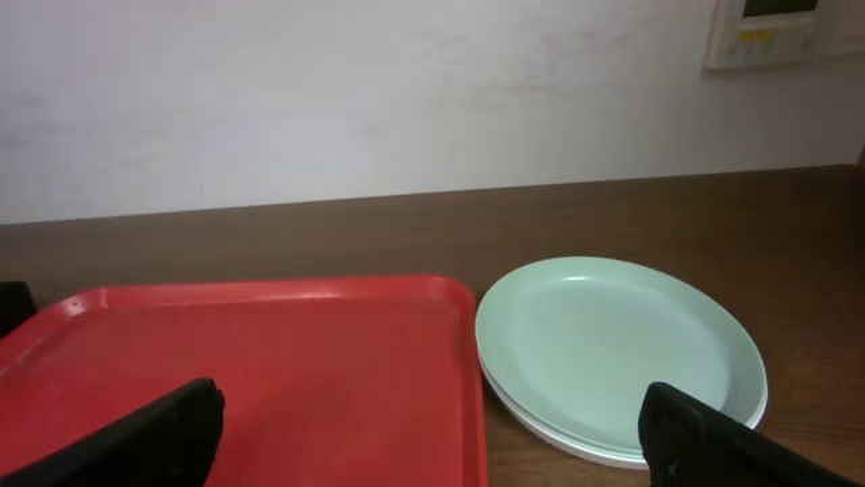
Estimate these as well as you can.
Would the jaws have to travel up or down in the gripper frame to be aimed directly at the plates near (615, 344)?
It's down in the gripper's frame.
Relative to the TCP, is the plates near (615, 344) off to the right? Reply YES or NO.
YES
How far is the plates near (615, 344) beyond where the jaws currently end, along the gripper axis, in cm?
19.3 centimeters more.
